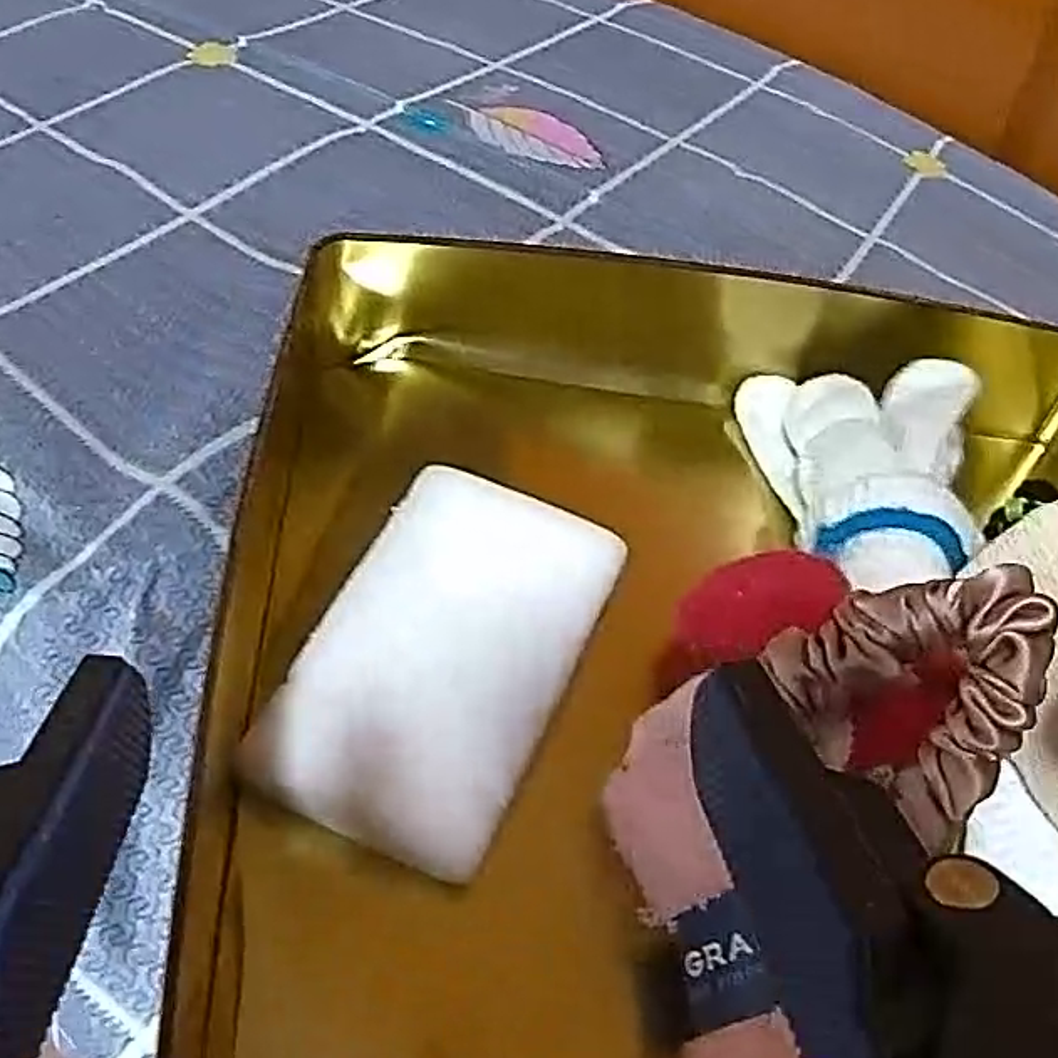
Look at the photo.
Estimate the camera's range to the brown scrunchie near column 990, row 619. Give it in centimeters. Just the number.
15.4
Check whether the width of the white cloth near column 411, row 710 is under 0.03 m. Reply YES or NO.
NO.
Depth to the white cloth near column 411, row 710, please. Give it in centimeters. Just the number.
21.9
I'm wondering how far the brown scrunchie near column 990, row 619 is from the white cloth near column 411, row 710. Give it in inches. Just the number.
4.8
